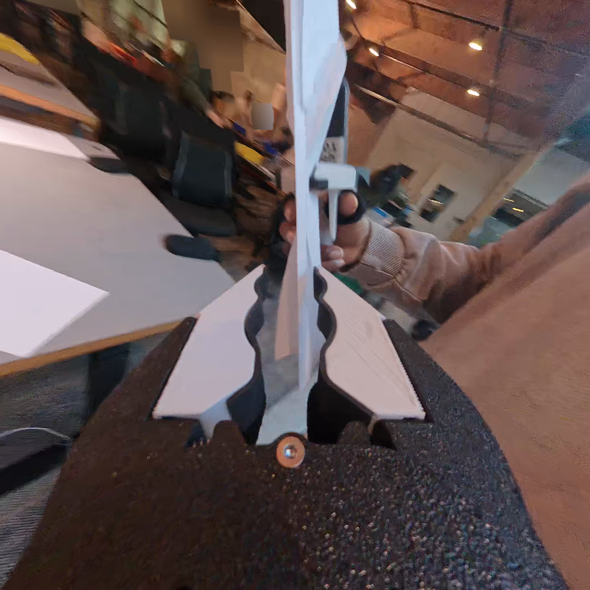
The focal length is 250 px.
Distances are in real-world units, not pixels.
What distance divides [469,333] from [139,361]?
1.345 m

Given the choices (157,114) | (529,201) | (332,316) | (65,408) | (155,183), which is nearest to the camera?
(332,316)

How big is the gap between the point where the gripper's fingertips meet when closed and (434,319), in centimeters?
32.6

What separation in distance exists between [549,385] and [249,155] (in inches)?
117.06

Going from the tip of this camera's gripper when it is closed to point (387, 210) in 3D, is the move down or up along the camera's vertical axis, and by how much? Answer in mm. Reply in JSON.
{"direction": "up", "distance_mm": 1012}

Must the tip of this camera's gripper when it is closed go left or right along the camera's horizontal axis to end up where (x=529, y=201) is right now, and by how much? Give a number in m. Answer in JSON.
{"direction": "right", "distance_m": 3.700}

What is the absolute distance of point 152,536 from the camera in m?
0.041

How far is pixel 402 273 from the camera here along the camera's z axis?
357 millimetres

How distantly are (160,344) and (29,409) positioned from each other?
1282mm

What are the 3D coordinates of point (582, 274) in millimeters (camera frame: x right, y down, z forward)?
(217, -16, 187)

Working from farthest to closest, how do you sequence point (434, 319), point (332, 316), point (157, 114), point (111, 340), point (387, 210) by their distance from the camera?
point (387, 210) > point (157, 114) > point (111, 340) > point (434, 319) > point (332, 316)

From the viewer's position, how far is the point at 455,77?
12.838 feet

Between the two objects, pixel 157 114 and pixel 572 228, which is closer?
pixel 572 228

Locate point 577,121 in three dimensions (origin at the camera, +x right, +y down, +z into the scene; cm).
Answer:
(356.1, -218.2, 312.0)

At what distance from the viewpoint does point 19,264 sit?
552 millimetres

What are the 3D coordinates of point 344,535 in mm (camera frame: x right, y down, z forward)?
(8, 40, 41)

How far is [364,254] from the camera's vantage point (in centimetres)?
34.4

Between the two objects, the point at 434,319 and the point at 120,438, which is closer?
the point at 120,438

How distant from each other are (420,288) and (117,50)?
593.1 centimetres

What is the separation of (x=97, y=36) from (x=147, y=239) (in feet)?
17.659

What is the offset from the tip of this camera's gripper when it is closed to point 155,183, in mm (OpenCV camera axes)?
(-981, -772, 1589)

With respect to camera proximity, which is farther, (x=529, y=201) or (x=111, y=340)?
(x=529, y=201)

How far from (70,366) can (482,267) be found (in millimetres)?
1456

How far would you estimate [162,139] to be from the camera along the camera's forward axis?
6.689 feet

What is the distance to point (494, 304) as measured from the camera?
225mm

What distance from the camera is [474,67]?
11.793 feet

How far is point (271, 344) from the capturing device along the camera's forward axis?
1756mm
